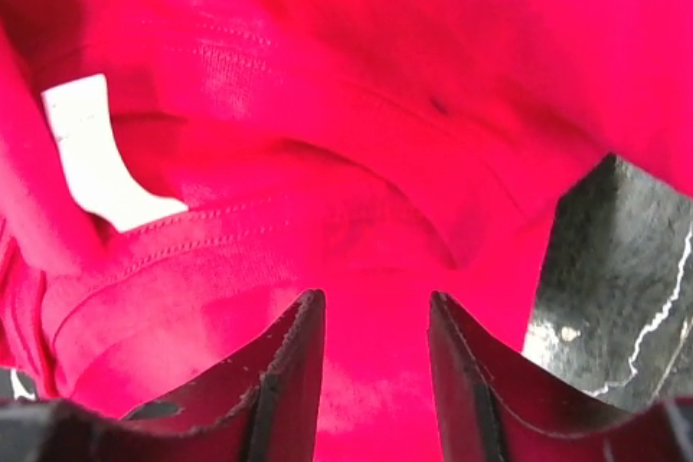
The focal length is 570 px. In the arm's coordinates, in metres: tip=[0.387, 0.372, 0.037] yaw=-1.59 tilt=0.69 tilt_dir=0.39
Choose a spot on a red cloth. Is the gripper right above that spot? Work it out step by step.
Red cloth: at (369, 74)
Where the gripper would land: (388, 287)
Gap right in the image ≈ -0.002 m
Gap up in the image ≈ 0.058 m
Image right, in the arm's axes = (cos(yaw), sin(yaw)) = (cos(-1.59), sin(-1.59)) = (-0.019, -1.000)
Image up, in the arm's axes = (-sin(yaw), cos(yaw)) = (1.000, -0.019)
Move = gap right · image right + gap up · image up = -0.002 · (-0.019, -1.000) + 0.058 · (1.000, -0.019) = (0.058, 0.001) m
Target = tip + move = (0.387, 0.372) + (0.058, 0.001) = (0.445, 0.373) m
Length of the move = √(0.058² + 0.001²) = 0.058 m
Lined up (within 0.02 m)? 0.058 ≥ 0.02, so no
